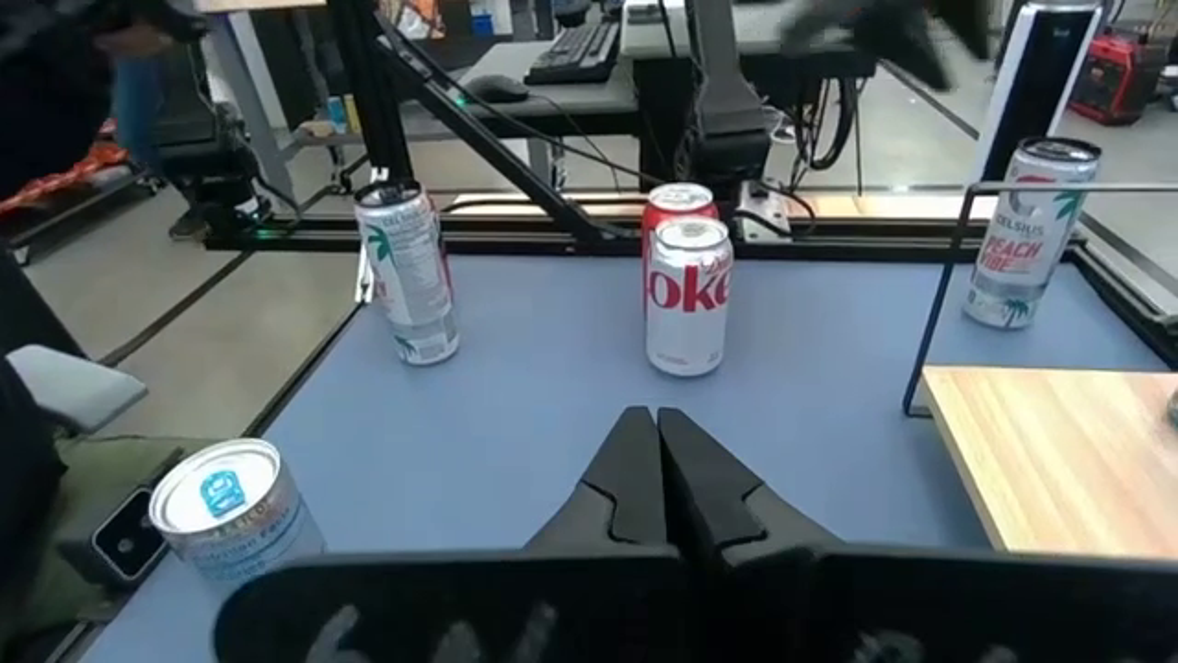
Prompt: What 3D move in camera directions (left/right, up/down, forward/back) takes the red can located at (681,199) to the position of the silver can located at (394,205)? Give it in centimeters.
Response: left 22.5 cm, down 1.4 cm and back 4.3 cm

Prompt: Would the gripper, opening to 8 cm, be too small for the silver can located at (394,205)? True or false?
Response: false

